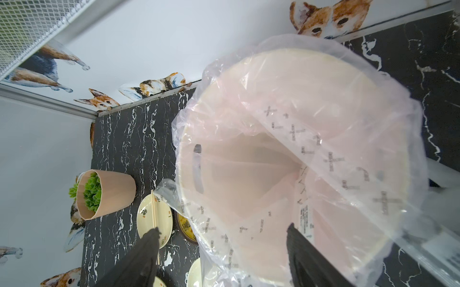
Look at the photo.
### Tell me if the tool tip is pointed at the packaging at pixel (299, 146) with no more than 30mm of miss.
nope

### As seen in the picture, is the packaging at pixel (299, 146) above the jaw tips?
yep

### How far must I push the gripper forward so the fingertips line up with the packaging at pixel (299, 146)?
~7.4cm

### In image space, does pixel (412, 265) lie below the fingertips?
yep

